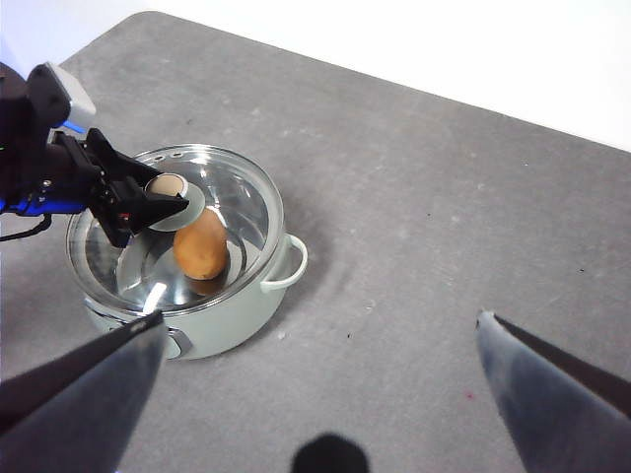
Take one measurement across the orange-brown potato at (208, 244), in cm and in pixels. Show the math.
Real size ≈ 6.7 cm
Endpoints: (180, 267), (225, 232)
Size in pixels = √((225 − 180)² + (267 − 232)²) = 57 px
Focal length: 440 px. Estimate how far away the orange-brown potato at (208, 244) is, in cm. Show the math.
Distance = focal length × real size / size in pixels = 440 × 6.7 / 57 = 51.7 cm
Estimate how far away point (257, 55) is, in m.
0.93
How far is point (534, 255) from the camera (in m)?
0.64
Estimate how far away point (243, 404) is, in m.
0.52
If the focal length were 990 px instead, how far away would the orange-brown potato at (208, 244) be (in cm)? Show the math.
Distance = focal length × real size / size in pixels = 990 × 6.7 / 57 = 116.4 cm
